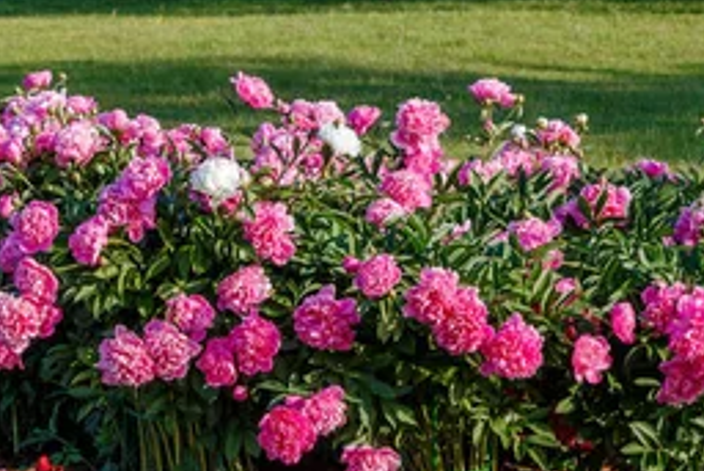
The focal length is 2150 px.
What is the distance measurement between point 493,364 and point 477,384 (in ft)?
0.66

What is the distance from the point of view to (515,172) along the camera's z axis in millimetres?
6573

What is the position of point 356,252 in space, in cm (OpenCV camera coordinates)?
(1, 4, 581)

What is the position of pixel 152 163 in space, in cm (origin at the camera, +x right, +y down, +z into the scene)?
(-54, -19, 579)

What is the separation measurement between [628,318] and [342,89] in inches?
416

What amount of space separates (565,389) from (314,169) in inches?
43.0

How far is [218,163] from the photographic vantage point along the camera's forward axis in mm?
5669

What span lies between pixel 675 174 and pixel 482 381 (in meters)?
1.75

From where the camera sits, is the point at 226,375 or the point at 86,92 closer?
the point at 226,375

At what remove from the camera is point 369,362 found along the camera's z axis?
222 inches

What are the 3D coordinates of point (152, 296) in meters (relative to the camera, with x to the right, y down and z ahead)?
(-0.54, 0.16, 5.81)

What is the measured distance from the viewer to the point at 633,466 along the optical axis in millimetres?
5695

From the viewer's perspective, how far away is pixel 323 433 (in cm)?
556

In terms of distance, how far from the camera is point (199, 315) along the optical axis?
221 inches

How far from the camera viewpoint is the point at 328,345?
5.51 metres

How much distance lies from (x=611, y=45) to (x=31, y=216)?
44.8 feet

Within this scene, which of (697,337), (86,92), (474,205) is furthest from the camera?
(86,92)

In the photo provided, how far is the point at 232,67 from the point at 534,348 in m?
12.3

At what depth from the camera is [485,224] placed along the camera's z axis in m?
6.35

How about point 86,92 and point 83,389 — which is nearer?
point 83,389

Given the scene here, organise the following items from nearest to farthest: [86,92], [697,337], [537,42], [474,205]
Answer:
[697,337], [474,205], [86,92], [537,42]

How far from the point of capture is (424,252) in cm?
577
